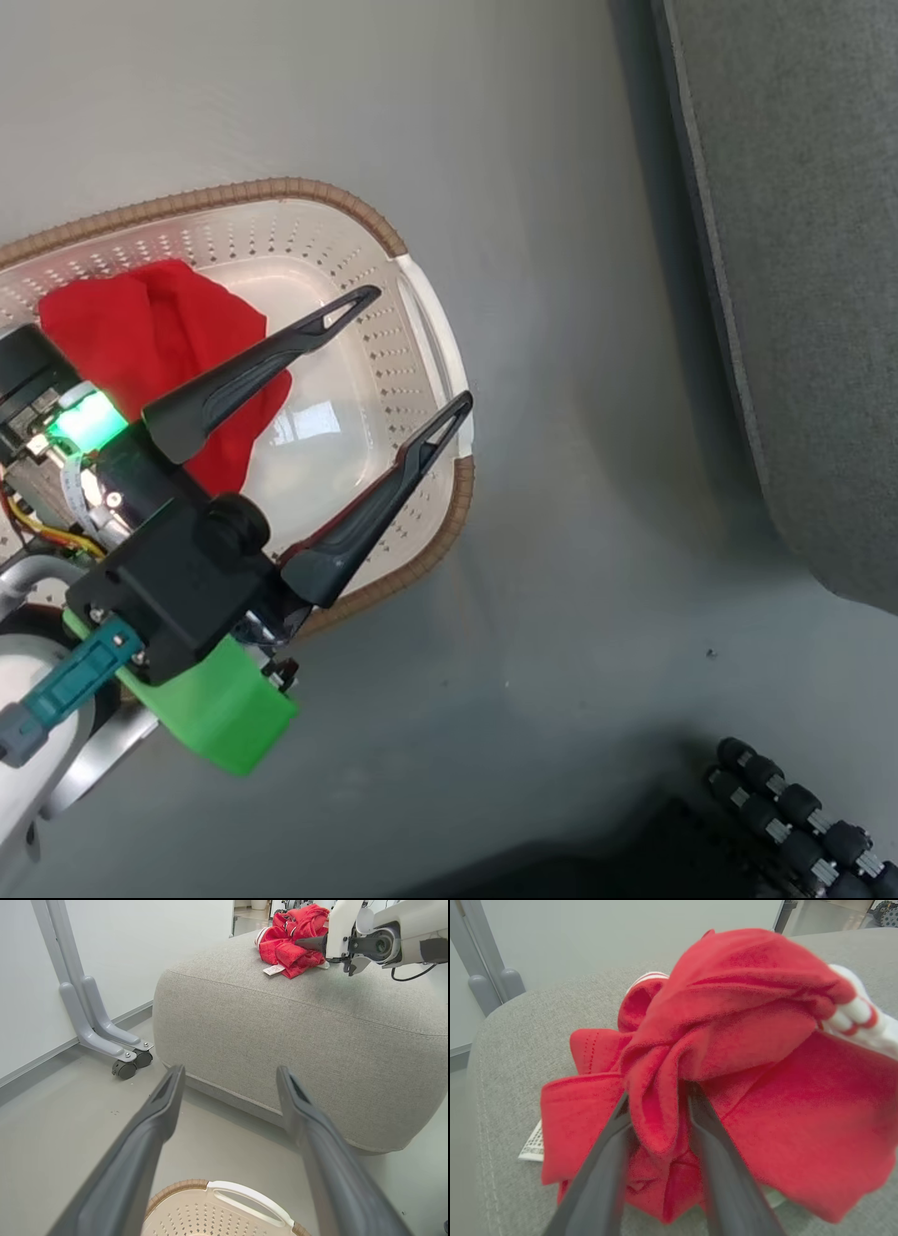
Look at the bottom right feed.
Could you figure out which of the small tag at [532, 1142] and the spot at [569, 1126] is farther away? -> The small tag at [532, 1142]
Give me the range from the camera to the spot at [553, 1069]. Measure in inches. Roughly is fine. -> ~6 inches
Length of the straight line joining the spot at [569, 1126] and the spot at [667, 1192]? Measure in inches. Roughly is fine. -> ~2 inches
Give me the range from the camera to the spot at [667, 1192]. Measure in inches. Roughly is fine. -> ~3 inches
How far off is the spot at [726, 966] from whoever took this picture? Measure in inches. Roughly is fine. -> ~3 inches
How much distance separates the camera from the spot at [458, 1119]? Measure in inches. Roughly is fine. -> ~19 inches
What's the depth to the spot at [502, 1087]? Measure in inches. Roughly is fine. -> ~6 inches
